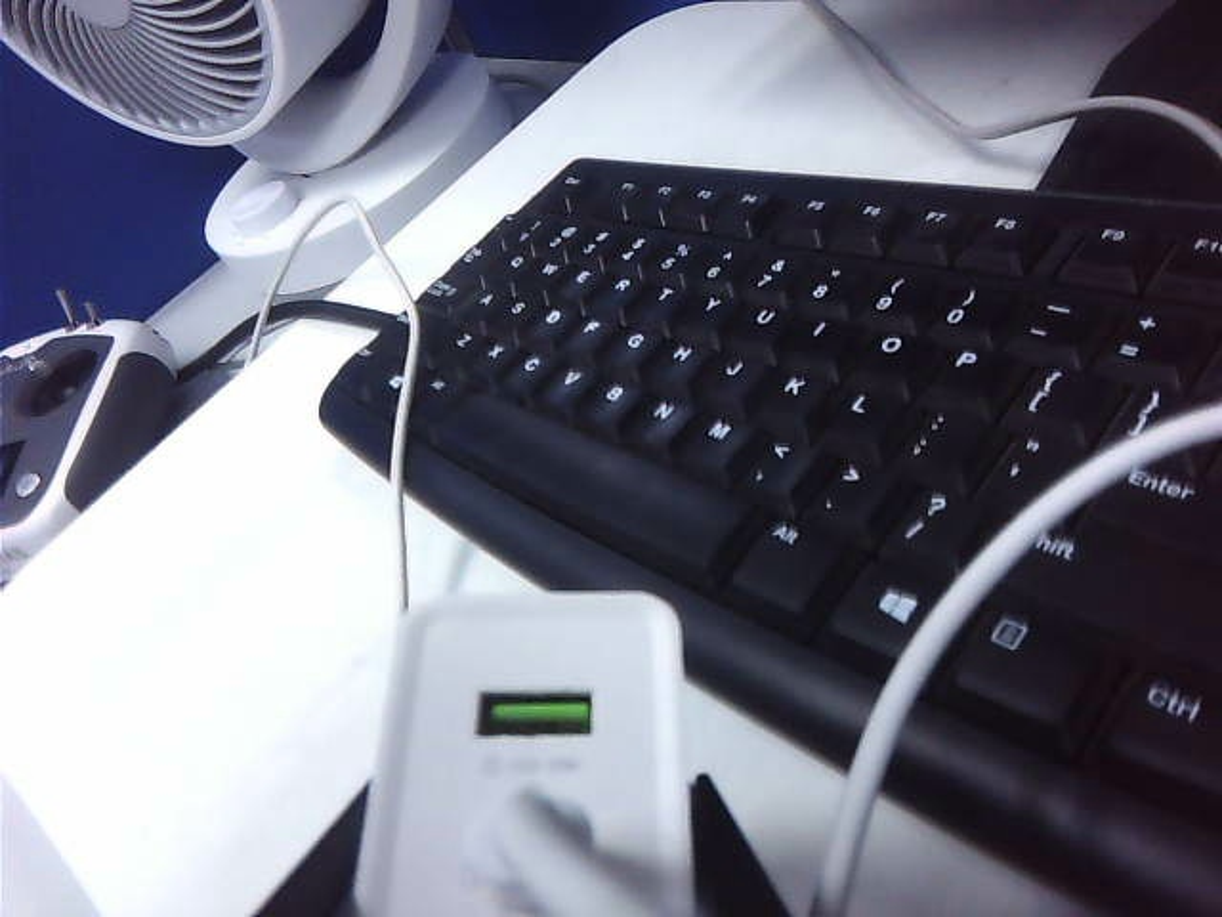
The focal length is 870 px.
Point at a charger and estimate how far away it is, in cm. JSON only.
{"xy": [527, 757], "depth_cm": 8.8}
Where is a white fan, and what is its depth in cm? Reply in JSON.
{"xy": [231, 85], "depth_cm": 44.2}
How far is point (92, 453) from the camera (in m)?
0.43
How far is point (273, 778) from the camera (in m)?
0.24
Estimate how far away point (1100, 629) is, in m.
0.14
